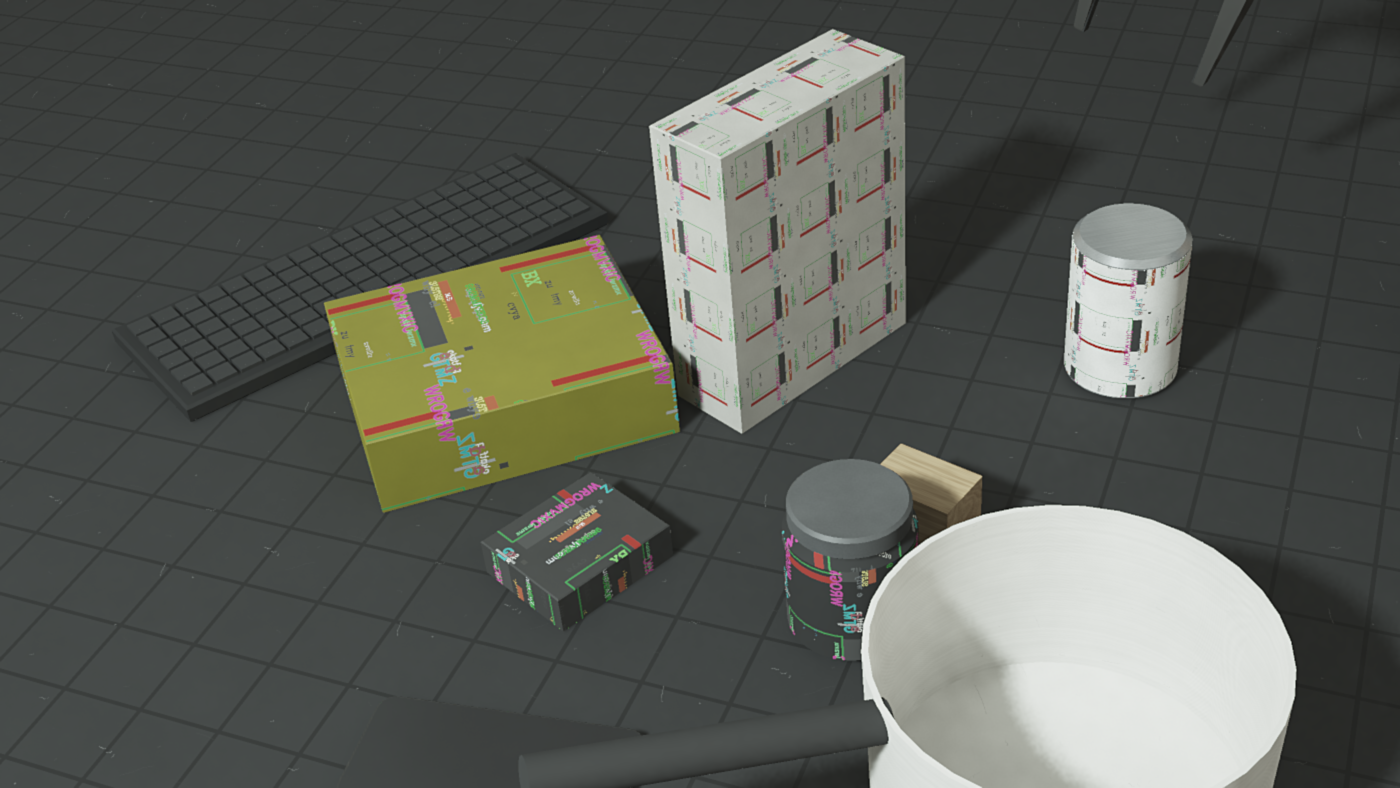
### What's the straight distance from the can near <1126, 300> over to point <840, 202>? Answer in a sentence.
That's roughly 19.1 cm.

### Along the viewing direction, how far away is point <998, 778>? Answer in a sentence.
The depth is 89.9 cm.

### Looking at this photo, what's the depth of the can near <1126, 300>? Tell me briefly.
Estimated at 108.9 cm.

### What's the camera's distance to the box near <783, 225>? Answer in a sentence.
I'd estimate 108.2 cm.

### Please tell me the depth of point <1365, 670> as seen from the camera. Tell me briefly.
Looks like 94.3 cm.

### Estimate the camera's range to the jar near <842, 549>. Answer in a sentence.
Its depth is about 92.2 cm.

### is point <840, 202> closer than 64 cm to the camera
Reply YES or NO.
NO

